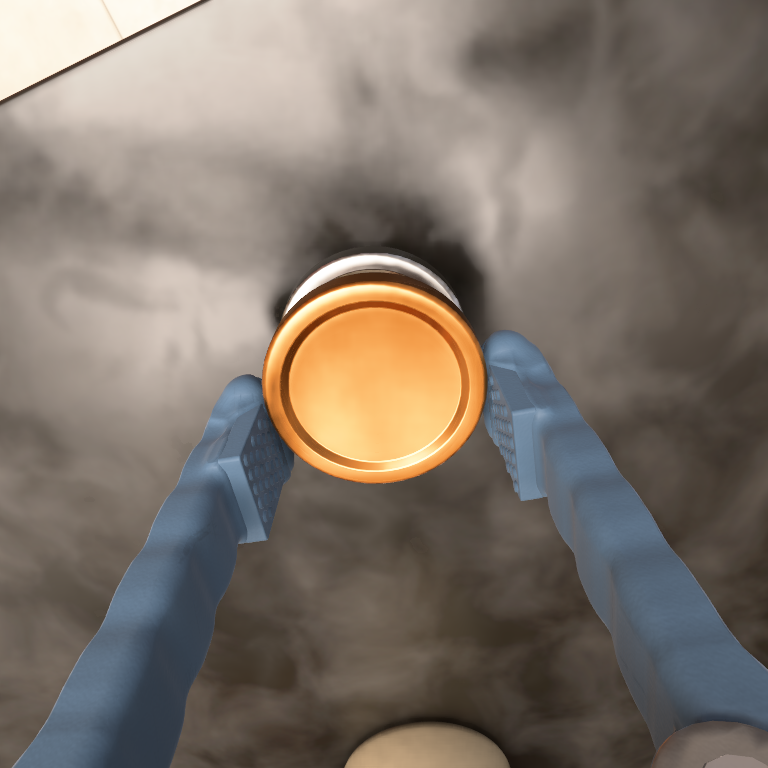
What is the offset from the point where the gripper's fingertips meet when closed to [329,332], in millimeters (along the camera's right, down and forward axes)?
(-13, -20, -21)

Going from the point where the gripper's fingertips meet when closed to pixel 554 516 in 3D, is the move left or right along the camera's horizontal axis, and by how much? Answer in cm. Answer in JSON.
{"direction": "right", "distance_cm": 3.7}

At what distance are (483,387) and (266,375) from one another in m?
0.057

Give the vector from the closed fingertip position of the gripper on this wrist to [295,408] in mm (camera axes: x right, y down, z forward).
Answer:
(-24, 0, -11)

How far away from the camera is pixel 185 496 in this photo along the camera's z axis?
0.132m

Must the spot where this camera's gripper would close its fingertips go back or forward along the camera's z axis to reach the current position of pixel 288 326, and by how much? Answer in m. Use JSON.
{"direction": "back", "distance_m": 0.023}

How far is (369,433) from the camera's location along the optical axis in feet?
0.556

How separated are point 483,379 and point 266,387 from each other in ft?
0.188

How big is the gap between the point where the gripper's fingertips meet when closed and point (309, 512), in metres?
0.083

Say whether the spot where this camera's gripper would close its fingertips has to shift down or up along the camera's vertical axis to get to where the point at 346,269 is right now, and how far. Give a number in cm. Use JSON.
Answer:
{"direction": "up", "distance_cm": 4.1}

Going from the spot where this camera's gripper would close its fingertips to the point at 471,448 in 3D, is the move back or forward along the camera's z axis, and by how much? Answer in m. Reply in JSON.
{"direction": "forward", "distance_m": 0.052}

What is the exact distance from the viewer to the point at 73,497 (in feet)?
0.775

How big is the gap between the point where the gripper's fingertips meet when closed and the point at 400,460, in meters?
0.016

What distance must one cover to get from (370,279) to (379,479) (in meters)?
0.058

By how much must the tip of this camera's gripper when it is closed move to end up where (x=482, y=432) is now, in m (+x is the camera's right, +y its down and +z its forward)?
(0.037, 0.011, 0.049)

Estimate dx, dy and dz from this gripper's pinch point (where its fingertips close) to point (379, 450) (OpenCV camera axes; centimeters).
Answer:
(-0.1, 1.2, -0.5)

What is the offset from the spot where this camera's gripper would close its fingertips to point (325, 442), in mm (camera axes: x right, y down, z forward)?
(-16, 10, -6)

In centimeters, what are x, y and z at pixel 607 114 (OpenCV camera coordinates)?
(6.5, -7.9, 17.8)

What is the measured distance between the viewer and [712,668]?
75 millimetres

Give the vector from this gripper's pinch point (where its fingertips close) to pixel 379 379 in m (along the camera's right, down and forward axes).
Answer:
(-0.001, -0.008, -0.015)
